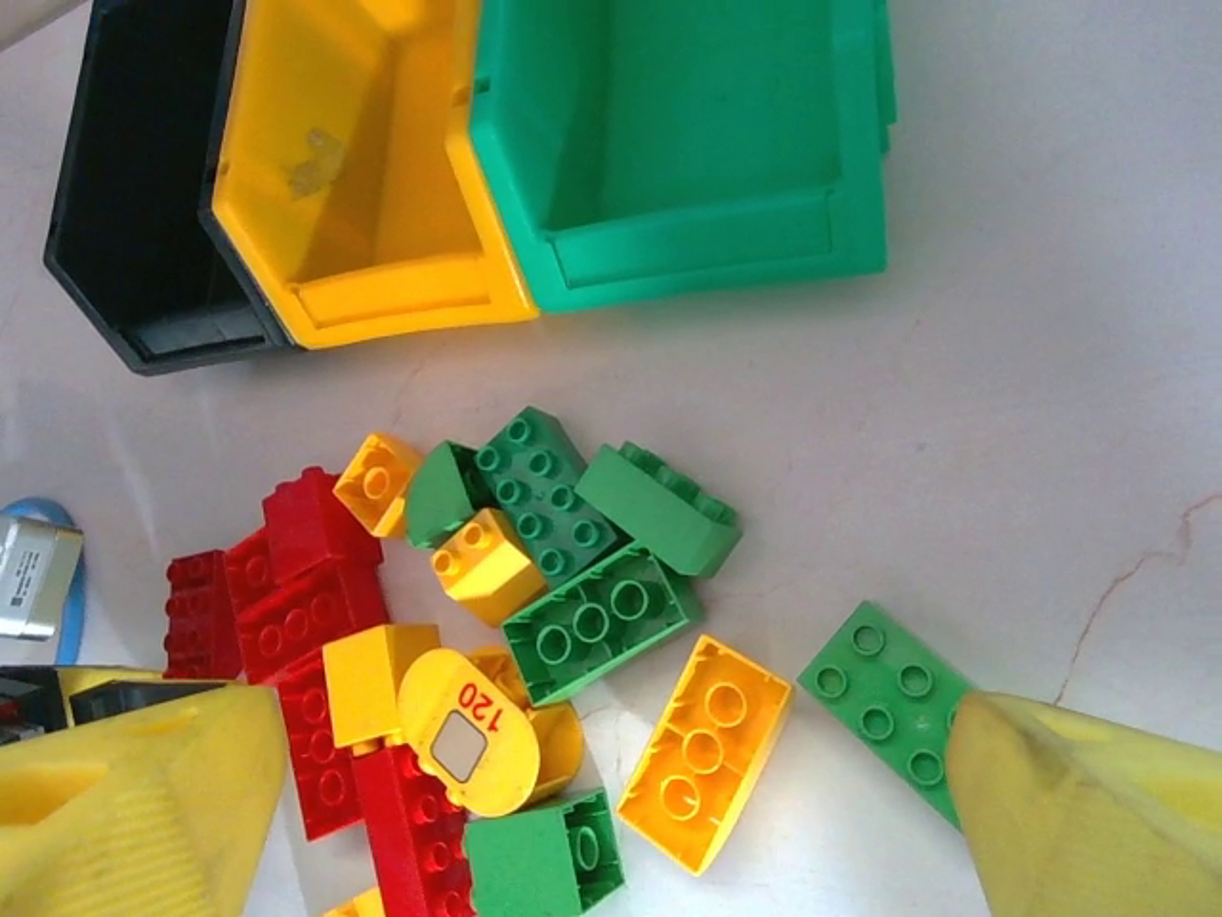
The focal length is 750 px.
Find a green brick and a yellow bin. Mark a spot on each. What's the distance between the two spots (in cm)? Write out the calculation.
Green brick: at (875, 677), depth ≈ 21.2 cm
Yellow bin: at (340, 205), depth ≈ 33.6 cm
Difference in the image plane ≈ 26.3 cm
Depth difference = 33.6 - 21.2 = 12.4 cm
Straight-line distance = √(difference in the image plane² + depth difference²) = √(26.3² + 12.4²) = 29.1 cm
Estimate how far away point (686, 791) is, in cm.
23.0
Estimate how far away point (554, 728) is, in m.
0.26
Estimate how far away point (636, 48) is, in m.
0.31
